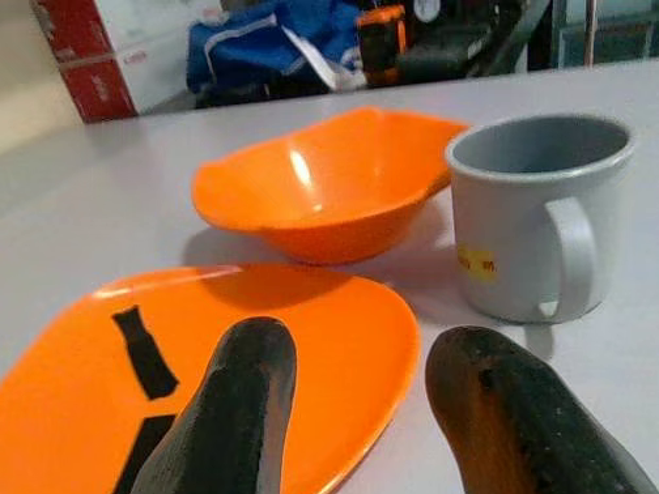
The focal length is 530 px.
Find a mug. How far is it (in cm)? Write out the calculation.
Position in the image: (538, 230)
Opposite edges: (453, 227), (617, 213)
Span in the image = √((617 − 453)² + (227 − 213)²) = 165 px
True span ≈ 7.0 cm
Distance from the camera = focal length × true span / span in the image = 530 × 7.0 / 165 = 22.5 cm
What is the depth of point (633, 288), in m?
0.259
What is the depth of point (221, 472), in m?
0.060
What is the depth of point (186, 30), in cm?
99.9
